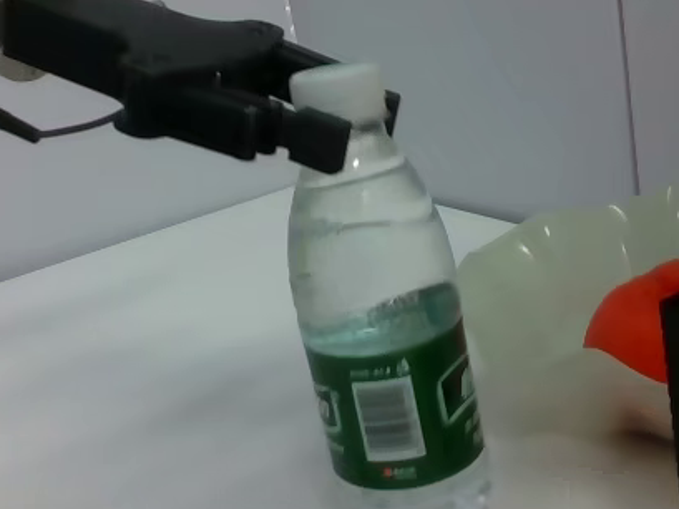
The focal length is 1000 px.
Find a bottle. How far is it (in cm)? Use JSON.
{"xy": [371, 261], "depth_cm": 34.0}
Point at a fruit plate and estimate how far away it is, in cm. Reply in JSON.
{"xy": [537, 282], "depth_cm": 52.7}
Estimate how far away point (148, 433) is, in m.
0.527
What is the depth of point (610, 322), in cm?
42.6
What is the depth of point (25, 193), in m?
0.851
